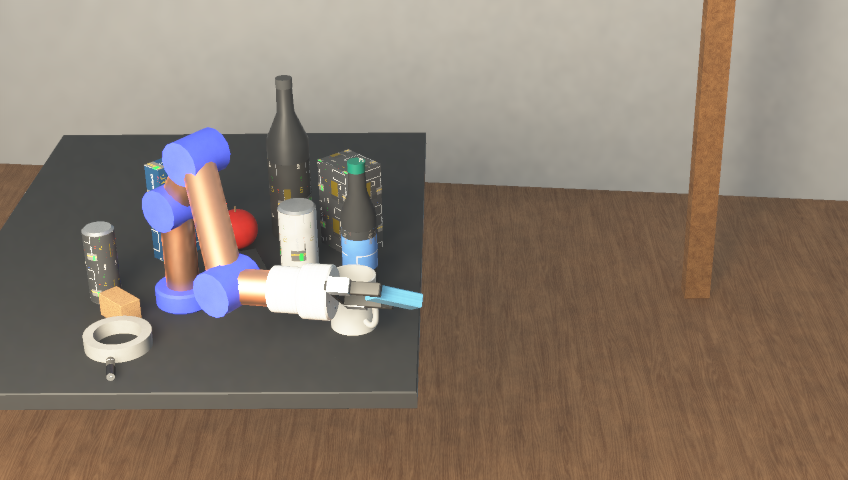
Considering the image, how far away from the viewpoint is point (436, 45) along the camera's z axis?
4515 mm

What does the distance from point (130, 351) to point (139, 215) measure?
21.21 inches

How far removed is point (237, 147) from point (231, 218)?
498mm

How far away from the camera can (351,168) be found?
225.2 cm

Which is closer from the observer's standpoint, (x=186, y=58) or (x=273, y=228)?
(x=273, y=228)

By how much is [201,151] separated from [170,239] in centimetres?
18.7

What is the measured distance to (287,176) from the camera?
2465 millimetres

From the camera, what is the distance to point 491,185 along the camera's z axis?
15.435 ft

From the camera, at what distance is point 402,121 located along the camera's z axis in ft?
15.257

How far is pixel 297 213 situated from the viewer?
2344 mm

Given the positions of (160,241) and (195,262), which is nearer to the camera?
(195,262)

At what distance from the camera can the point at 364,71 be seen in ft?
15.060

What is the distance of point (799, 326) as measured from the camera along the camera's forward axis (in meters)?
3.816

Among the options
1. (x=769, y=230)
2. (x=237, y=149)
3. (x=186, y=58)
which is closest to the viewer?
(x=237, y=149)

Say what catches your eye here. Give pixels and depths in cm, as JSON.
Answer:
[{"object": "bottle", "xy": [358, 220], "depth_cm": 227.5}]

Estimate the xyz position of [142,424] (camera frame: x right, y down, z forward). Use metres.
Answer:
(-0.701, 0.459, 3.429)

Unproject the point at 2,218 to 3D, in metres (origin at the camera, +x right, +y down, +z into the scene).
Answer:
(-1.384, -0.071, 4.523)

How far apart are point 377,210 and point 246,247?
0.253 meters
